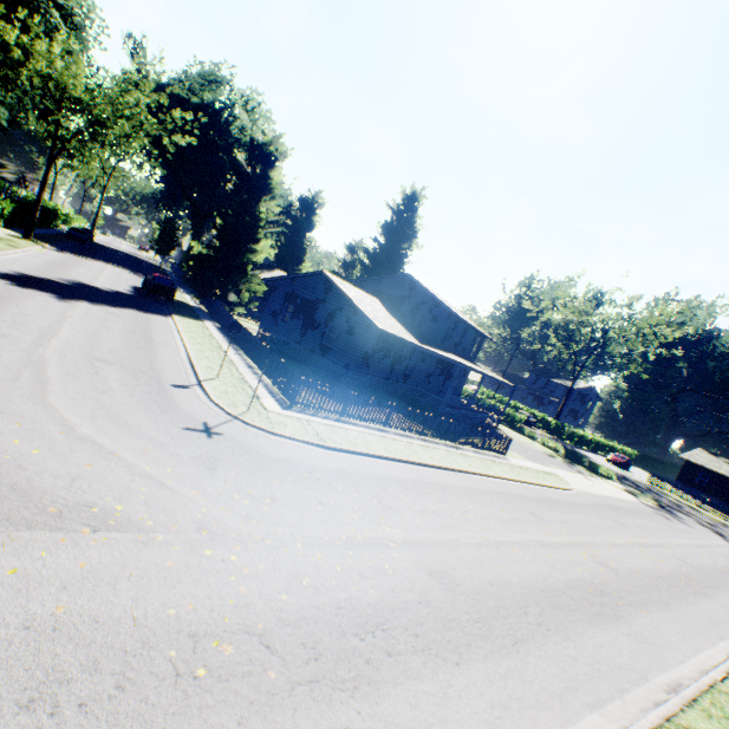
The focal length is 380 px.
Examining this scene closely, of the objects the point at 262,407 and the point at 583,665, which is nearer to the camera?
the point at 583,665

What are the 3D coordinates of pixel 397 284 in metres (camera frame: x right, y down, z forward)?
(3.12, -7.60, 35.85)

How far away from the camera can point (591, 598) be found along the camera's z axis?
964 cm

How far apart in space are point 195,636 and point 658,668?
9275mm

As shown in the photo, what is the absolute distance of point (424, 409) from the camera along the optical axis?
2957 cm

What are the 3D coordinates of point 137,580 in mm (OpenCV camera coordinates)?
(-2915, 2777, 4810)

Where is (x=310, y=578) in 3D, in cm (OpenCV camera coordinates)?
(-89, 349, 615)

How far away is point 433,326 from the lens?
33086mm

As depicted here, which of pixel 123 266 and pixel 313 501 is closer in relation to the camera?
pixel 313 501

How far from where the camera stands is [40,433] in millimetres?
6911

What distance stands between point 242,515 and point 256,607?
2.08 m

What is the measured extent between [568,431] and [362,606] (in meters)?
55.5

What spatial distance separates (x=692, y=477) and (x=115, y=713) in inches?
2788

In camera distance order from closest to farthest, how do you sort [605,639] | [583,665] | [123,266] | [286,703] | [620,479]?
[286,703] → [583,665] → [605,639] → [620,479] → [123,266]

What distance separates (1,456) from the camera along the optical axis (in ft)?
19.5

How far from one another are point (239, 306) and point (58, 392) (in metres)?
24.4

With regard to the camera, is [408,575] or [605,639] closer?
[408,575]

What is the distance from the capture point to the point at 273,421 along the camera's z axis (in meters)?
12.4

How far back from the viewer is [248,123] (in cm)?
5488

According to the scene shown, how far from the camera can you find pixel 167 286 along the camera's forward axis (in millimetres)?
28392

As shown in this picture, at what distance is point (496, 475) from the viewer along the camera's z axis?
17750 mm

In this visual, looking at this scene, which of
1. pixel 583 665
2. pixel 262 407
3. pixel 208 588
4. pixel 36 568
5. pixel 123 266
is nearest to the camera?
pixel 36 568

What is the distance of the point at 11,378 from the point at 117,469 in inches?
160
